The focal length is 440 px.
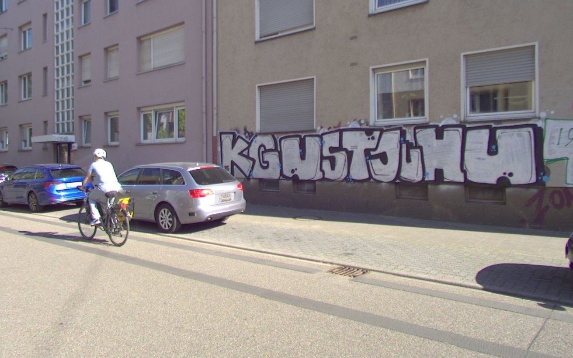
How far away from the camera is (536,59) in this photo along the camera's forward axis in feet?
30.1

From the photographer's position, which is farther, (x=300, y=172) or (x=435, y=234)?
(x=300, y=172)

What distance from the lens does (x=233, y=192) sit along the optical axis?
9.56 metres

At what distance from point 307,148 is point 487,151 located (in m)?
4.41

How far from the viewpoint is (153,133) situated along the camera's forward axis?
16.4 m

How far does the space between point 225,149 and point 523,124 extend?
26.9 feet

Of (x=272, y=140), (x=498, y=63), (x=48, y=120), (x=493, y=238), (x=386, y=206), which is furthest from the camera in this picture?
(x=48, y=120)

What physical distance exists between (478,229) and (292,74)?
20.1 ft

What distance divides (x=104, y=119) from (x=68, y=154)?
364 cm

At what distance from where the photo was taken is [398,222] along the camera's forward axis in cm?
1030

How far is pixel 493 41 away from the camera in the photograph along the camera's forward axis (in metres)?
9.53

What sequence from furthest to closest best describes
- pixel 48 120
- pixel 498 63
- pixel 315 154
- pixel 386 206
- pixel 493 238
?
pixel 48 120 > pixel 315 154 > pixel 386 206 > pixel 498 63 > pixel 493 238

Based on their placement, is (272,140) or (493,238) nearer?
(493,238)

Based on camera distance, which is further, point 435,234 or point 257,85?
point 257,85

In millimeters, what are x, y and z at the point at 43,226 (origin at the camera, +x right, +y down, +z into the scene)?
(-6056, 1155, 10368)

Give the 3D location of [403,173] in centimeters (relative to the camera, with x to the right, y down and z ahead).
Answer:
(273, -13, 1071)

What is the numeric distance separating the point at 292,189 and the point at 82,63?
13104mm

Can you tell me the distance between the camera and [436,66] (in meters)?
10.1

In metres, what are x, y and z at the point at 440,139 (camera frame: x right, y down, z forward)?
(3.41, -0.87, 10.19)

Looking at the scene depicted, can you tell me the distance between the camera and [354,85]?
11.3m

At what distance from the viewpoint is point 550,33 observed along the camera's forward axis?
8959mm

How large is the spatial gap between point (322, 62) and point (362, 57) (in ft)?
3.74

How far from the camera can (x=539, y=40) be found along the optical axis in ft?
29.6
